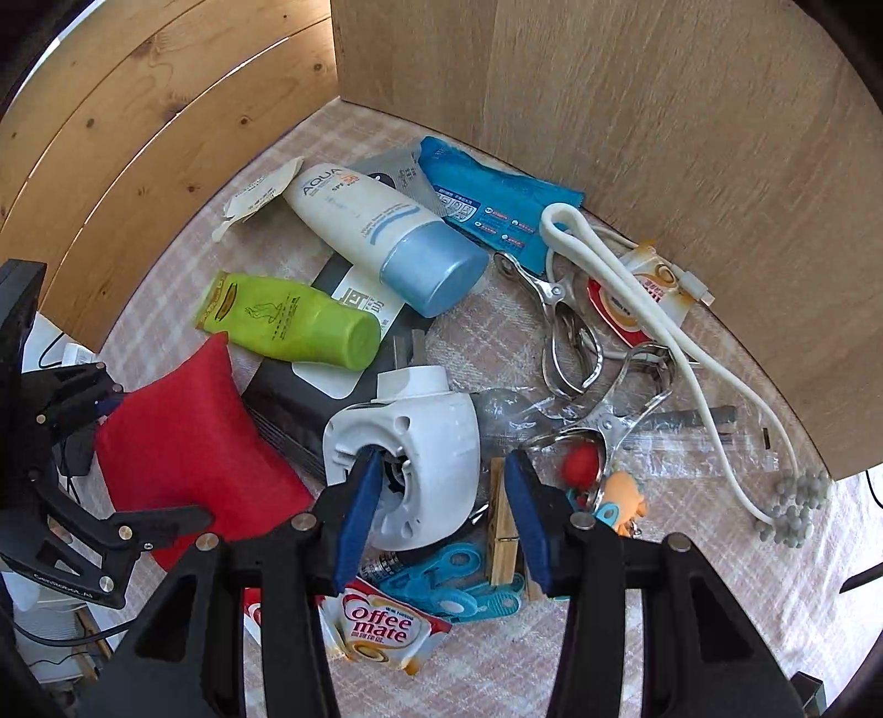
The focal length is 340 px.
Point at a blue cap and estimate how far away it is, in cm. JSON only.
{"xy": [434, 265], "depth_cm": 13.1}
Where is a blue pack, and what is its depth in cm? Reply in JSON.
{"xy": [495, 207], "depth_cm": 17.9}
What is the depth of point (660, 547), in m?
0.06
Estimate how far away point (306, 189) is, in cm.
16.1
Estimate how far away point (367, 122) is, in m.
0.22
